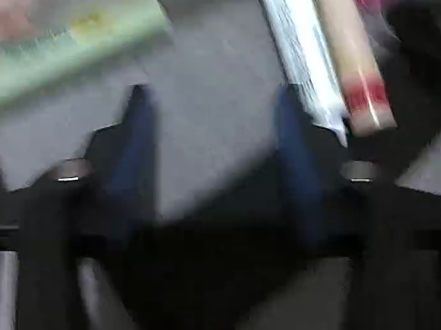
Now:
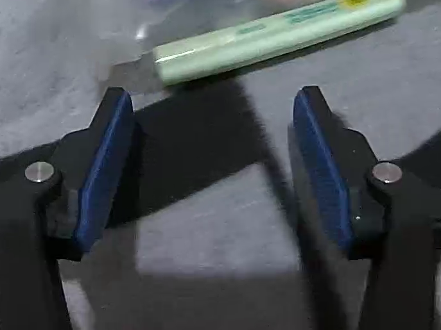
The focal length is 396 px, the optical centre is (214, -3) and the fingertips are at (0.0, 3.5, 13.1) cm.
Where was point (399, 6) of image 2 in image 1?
[160, 22]
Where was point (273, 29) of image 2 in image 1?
out of view
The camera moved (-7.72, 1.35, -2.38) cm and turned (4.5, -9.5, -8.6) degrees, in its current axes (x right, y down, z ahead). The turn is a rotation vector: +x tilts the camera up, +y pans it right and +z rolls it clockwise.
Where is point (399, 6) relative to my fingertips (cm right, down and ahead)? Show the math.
Match in image 1: (160, 22)
Lens distortion: too large to triangulate
Estimated depth ≈ 15.7 cm
Right of the camera ≈ 7.9 cm
Down from the camera ≈ 0.4 cm
From the fingertips = (right, down, depth) − fingertips = (7.9, 0.4, 15.7) − (0.0, 3.5, 13.1) = (7.9, -3.1, 2.6) cm
Is that point where the fingertips would close? no
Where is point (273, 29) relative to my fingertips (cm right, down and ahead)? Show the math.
Match in image 1: out of view, so can't triangulate
Estimated depth ≈ 14.4 cm
Right of the camera = (x − centre x) × depth ÷ focal length = (273 − 214) × 14.4 ÷ 396 = 2.1 cm
Down from the camera = (y − centre y) × depth ÷ focal length = (29 − (-3)) × 14.4 ÷ 396 = 1.2 cm
From the fingertips = (right, down, depth) − fingertips = (2.1, 1.2, 14.4) − (0.0, 3.5, 13.1) = (2.1, -2.3, 1.3) cm
Is that point where the fingertips would close? no
